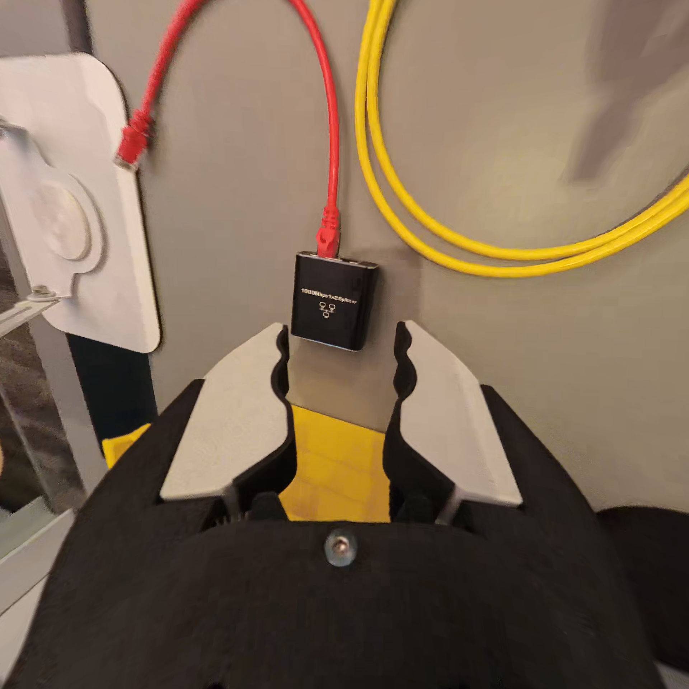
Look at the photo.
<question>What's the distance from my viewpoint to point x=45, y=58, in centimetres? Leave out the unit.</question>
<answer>20.9</answer>
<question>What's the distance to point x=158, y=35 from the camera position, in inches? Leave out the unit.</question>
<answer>7.2</answer>
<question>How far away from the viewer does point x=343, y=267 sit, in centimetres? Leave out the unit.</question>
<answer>17.7</answer>
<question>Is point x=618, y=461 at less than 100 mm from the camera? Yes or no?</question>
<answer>no</answer>
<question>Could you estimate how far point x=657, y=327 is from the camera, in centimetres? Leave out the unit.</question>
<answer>15.6</answer>
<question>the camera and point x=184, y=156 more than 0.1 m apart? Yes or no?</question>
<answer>yes</answer>
